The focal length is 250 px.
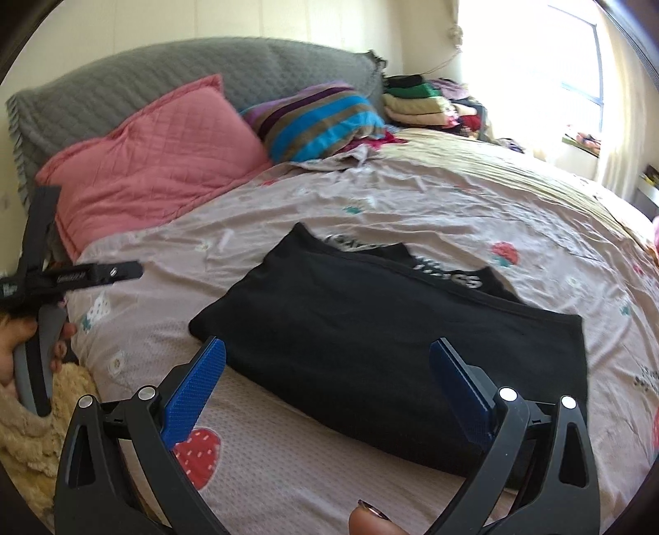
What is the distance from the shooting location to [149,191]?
0.495 metres

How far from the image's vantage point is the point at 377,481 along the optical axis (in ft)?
0.433

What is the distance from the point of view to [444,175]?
587 millimetres

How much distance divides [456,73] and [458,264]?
106.55 inches

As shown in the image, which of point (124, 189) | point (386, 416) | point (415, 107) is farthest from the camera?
point (415, 107)

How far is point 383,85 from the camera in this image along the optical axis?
4.900 feet

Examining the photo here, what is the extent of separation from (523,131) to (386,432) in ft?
9.408

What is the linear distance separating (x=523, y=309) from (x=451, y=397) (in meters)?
0.246

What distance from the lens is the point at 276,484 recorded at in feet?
0.431

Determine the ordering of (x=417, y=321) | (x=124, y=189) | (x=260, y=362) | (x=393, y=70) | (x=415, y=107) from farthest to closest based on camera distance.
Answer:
(x=393, y=70) → (x=415, y=107) → (x=124, y=189) → (x=417, y=321) → (x=260, y=362)

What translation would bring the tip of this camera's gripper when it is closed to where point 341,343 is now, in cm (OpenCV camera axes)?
(1.1, 2.6, 8.3)

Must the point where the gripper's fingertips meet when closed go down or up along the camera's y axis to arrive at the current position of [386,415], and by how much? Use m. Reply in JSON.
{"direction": "down", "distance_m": 0.068}

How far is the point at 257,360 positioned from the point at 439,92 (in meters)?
2.113

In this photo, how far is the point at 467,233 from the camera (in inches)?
15.71

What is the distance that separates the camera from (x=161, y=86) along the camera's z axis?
517mm

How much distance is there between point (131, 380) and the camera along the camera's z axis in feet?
0.633

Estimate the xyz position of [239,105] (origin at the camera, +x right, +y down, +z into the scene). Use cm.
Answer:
(-33.1, -61.9, 76.2)

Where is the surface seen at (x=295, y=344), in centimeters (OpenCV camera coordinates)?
(-2.7, 6.3, 20.9)

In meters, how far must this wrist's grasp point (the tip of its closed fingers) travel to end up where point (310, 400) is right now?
0.083

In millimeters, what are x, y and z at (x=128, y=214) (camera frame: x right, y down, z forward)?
(-469, -132, 450)

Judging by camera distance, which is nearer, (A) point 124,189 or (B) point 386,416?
(B) point 386,416

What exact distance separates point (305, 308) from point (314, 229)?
20.6cm

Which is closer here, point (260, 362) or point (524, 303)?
point (260, 362)

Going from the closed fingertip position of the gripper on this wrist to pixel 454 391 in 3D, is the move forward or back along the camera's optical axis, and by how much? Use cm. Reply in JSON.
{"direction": "back", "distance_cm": 5.0}

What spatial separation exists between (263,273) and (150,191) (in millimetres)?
467

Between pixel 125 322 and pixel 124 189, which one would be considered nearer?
pixel 125 322

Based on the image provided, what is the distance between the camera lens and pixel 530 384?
164mm
